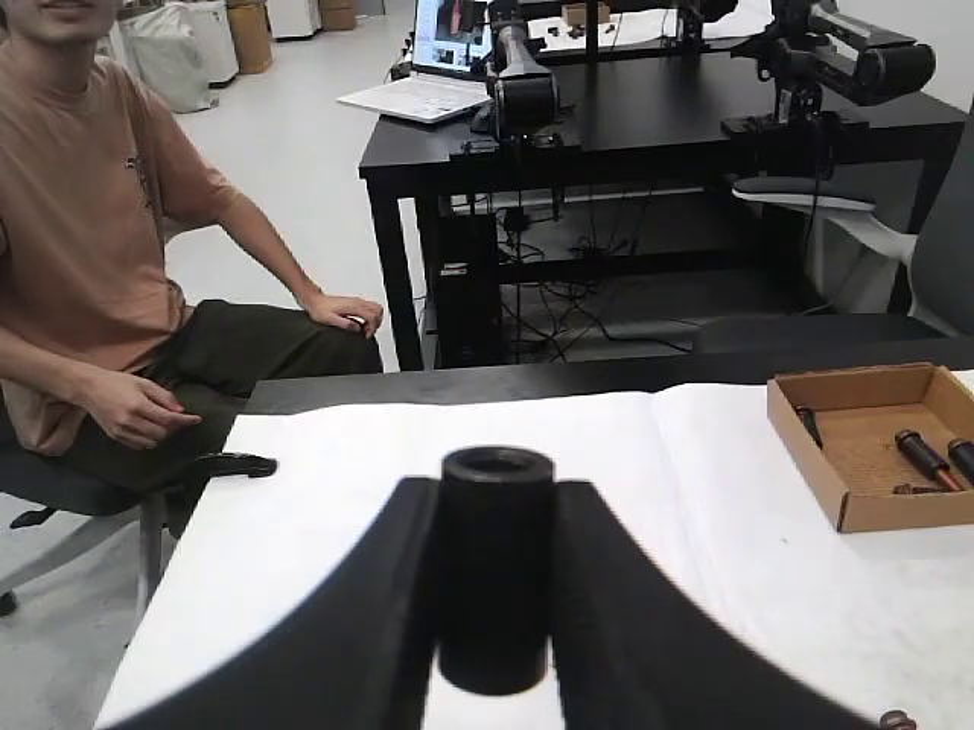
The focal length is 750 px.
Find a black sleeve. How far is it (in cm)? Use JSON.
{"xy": [493, 566], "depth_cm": 10.6}
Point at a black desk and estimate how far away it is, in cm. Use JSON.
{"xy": [639, 139], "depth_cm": 147.2}
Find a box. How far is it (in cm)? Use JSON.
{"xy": [853, 502], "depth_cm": 55.4}
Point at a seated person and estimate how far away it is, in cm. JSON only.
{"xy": [108, 257], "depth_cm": 120.4}
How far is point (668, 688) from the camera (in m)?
0.064
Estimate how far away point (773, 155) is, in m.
1.436
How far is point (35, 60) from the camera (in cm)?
103.1
